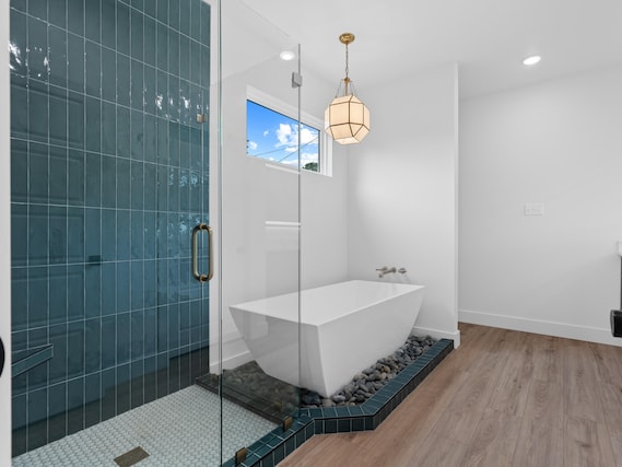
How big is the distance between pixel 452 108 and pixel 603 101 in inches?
58.1

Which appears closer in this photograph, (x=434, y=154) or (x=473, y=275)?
(x=434, y=154)

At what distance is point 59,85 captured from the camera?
1798mm

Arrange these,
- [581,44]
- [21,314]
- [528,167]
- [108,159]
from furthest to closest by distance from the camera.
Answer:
[528,167], [581,44], [108,159], [21,314]

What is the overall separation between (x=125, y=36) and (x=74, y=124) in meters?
0.61

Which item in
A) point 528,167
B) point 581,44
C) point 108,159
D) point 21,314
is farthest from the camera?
point 528,167

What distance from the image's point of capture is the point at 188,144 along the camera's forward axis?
7.57ft

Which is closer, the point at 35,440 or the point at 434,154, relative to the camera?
the point at 35,440

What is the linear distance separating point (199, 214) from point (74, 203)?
26.1 inches

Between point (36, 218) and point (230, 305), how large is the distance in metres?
1.01

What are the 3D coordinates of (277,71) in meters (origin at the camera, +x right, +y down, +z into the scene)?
(-0.20, -0.94, 2.07)

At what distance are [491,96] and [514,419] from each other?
334 cm

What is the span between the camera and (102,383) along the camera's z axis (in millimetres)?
1947

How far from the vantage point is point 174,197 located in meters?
2.26

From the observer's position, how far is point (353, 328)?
7.47 feet

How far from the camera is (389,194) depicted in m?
3.71

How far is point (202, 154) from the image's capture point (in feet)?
7.63

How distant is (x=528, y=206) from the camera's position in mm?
3685

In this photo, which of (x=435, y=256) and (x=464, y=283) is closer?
(x=435, y=256)

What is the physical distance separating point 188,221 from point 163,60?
101cm

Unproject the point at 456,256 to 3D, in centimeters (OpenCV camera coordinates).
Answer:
(139, 22, 333)

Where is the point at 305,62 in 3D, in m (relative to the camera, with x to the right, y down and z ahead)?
(-0.05, -1.61, 3.34)

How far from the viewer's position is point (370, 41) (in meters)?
2.94
